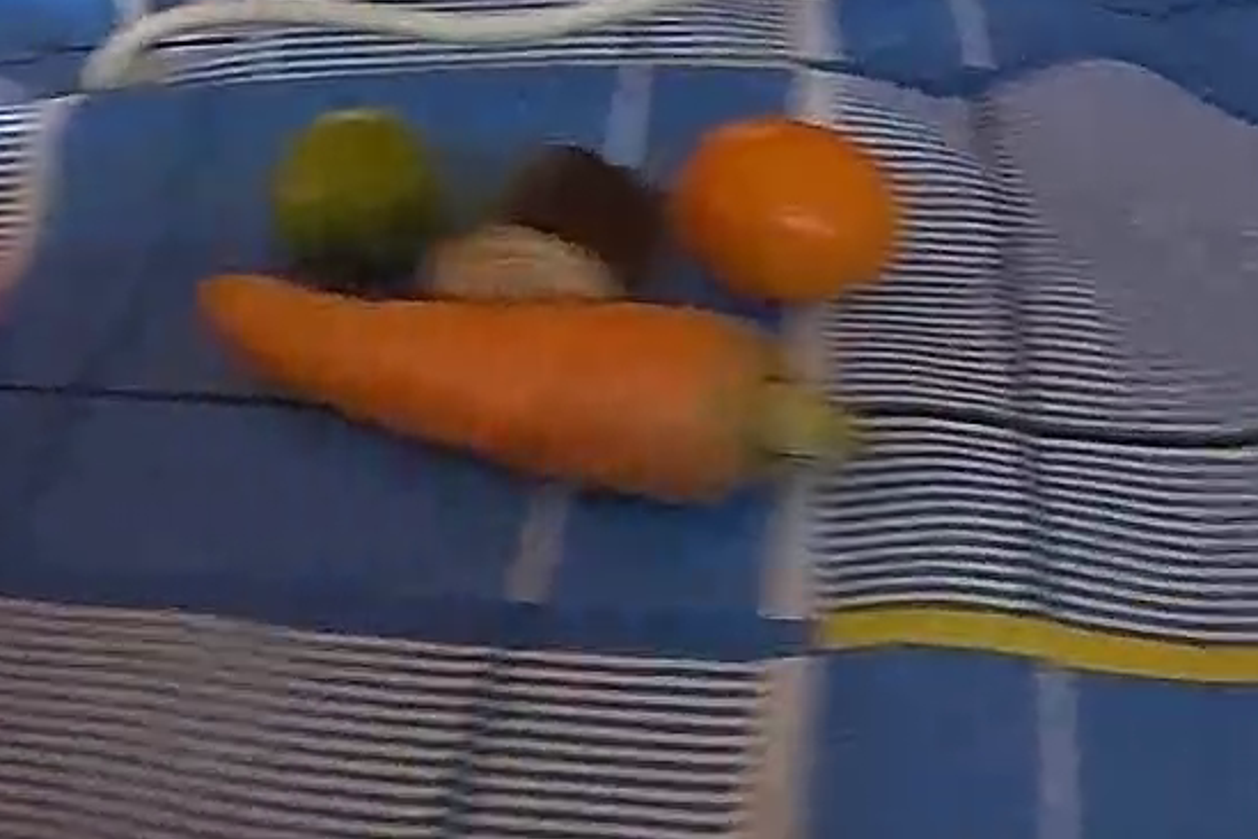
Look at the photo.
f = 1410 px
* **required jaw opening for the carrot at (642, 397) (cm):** 2.6
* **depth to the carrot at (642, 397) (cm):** 20.8
